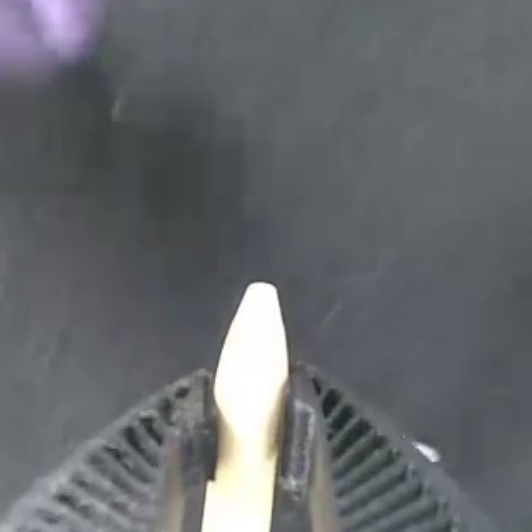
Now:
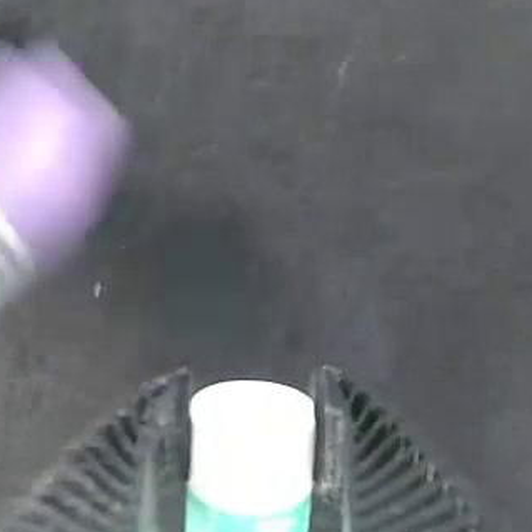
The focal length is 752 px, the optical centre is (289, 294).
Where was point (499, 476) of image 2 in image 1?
out of view
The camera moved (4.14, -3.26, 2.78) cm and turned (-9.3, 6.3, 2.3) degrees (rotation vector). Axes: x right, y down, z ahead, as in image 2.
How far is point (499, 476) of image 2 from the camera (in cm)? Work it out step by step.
In image 1: out of view, so can't triangulate
Estimated depth ~ 18.7 cm
